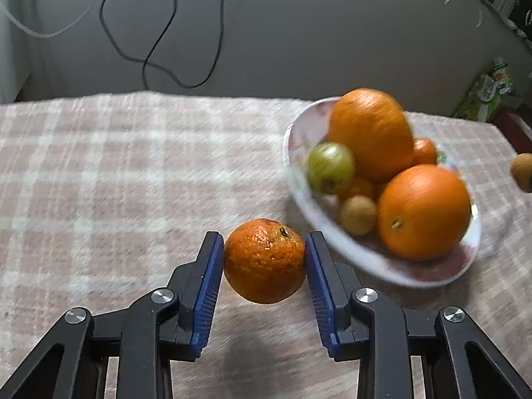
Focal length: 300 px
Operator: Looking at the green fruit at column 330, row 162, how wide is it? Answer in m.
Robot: approx. 0.031 m
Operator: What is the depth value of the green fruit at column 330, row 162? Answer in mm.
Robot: approx. 181 mm
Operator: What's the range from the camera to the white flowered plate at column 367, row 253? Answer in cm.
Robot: approx. 16.8 cm
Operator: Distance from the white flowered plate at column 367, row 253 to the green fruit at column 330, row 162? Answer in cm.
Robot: approx. 6.1 cm
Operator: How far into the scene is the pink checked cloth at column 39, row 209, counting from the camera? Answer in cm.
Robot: approx. 15.3 cm
